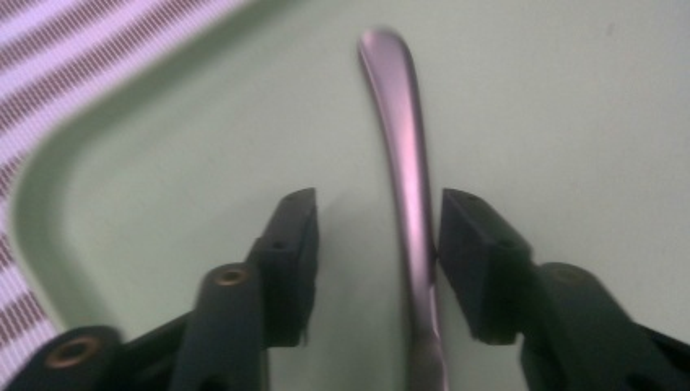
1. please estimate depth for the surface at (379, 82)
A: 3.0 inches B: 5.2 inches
B: 5.2 inches
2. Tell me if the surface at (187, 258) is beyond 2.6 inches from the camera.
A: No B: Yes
B: Yes
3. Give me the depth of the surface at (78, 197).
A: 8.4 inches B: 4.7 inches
B: 4.7 inches
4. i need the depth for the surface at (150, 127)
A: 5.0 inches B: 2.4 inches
A: 5.0 inches
